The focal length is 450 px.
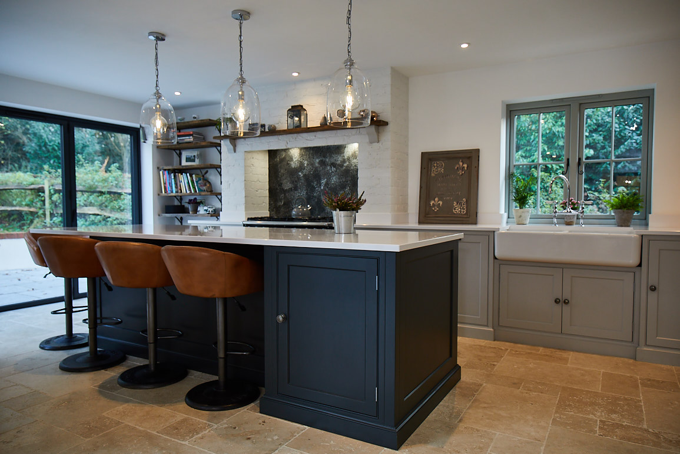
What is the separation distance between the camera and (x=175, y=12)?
3.25 meters

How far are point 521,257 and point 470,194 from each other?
101cm

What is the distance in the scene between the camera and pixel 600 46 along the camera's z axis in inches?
152

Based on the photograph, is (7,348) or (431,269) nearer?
(431,269)

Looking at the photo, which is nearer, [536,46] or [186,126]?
[536,46]

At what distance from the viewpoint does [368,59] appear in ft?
13.9

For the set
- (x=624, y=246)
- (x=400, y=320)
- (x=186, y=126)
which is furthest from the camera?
(x=186, y=126)

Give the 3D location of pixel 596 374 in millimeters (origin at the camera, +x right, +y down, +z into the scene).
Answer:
(1720, 990, 3037)

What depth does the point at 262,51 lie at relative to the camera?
4062mm

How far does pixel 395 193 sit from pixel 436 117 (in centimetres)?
90

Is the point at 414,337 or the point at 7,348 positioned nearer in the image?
the point at 414,337

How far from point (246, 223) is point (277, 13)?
2534 millimetres

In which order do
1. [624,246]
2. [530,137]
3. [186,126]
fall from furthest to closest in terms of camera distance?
1. [186,126]
2. [530,137]
3. [624,246]

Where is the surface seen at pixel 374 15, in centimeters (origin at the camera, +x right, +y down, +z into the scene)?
(25, -152, 326)

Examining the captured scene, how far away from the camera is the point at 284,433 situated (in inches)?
86.4

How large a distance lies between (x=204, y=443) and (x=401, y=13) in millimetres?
2964

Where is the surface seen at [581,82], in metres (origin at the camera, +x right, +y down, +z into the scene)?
(2.17, -1.30, 4.06)

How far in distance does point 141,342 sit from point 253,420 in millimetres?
1432

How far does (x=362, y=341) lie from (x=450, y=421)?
2.25 feet

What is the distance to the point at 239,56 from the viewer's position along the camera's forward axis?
13.8ft

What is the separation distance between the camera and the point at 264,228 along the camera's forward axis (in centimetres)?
339

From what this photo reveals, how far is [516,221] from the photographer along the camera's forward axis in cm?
440

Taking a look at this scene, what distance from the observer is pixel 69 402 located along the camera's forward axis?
2.55m
